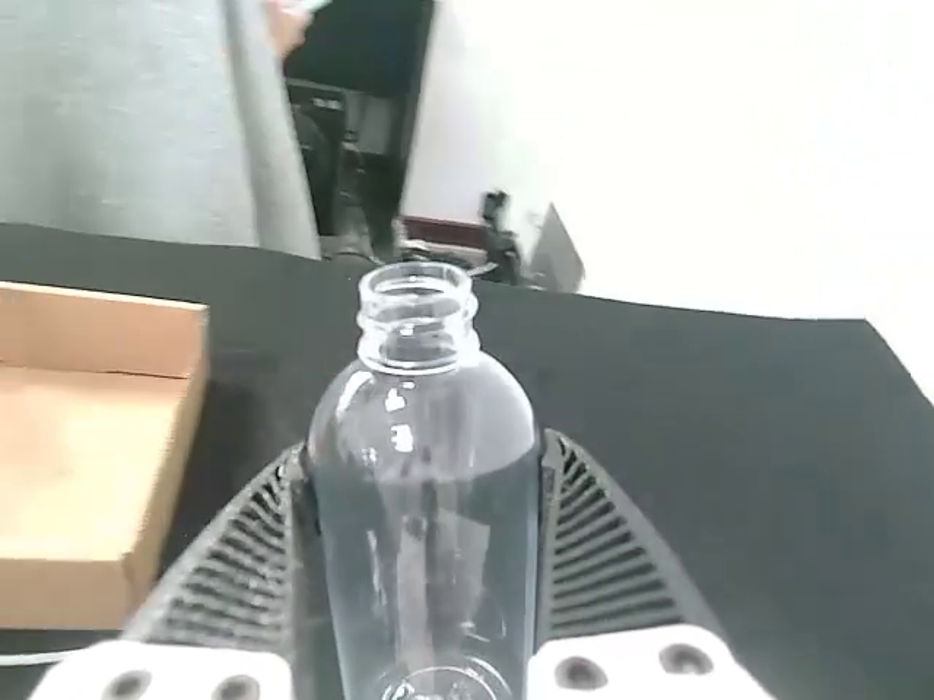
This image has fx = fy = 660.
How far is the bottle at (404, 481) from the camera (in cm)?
12.1
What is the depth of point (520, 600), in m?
0.128
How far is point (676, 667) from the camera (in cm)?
7.7
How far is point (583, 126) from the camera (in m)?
1.279
